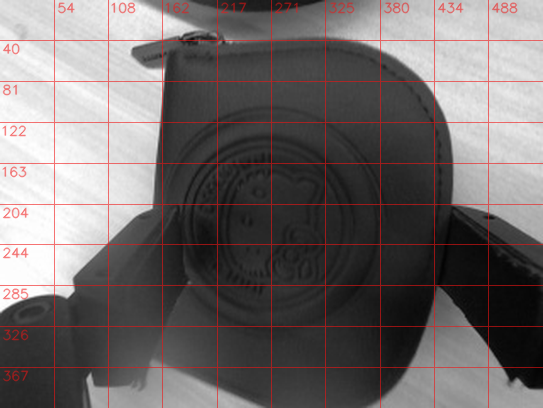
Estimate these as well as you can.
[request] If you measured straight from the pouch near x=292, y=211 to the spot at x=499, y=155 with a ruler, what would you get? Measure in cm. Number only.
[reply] 6.7
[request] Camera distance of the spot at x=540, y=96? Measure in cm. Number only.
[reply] 10.6
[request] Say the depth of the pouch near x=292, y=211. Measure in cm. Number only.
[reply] 10.2
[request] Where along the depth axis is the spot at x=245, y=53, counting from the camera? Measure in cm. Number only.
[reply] 10.0
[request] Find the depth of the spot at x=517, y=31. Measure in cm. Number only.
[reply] 10.5
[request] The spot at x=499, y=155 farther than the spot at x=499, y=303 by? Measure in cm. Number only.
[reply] 3.8
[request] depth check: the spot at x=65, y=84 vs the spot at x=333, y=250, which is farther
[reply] spot at x=65, y=84
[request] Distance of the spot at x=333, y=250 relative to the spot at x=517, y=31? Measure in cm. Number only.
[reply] 8.3
